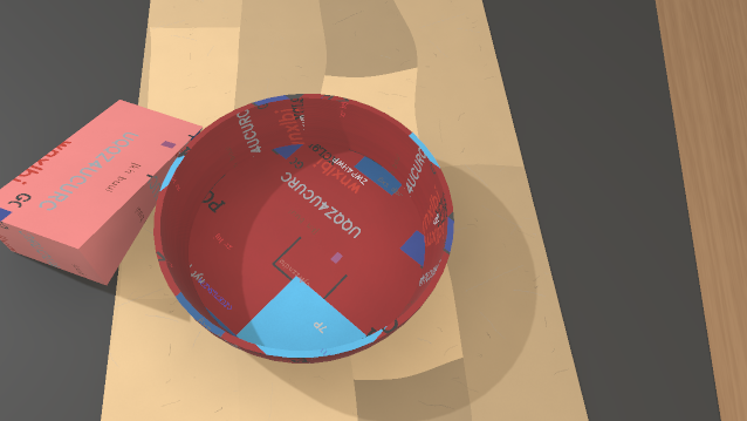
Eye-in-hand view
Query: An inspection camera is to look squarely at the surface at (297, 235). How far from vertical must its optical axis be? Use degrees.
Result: 0 degrees.
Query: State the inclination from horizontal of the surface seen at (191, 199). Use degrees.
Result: 76 degrees.
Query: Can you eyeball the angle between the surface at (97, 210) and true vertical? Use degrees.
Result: 68 degrees.
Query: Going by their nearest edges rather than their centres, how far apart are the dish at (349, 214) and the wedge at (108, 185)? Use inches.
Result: 0.7 in.
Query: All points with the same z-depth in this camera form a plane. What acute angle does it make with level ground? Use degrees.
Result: 29 degrees.
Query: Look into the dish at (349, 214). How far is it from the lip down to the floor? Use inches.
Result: 1.3 in.
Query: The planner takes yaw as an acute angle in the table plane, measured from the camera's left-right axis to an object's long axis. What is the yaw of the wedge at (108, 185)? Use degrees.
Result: 71 degrees.
